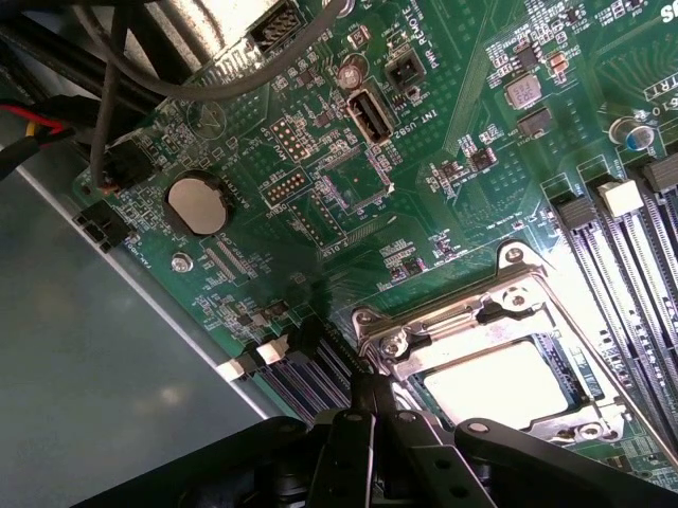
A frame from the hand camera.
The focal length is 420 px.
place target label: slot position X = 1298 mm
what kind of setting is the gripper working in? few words inside an open computer chassis
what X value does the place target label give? The label gives X as 1298 mm.
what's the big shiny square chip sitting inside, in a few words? a metal retention frame
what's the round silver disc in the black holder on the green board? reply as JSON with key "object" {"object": "coin cell battery"}
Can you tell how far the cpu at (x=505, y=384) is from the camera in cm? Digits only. 14.9
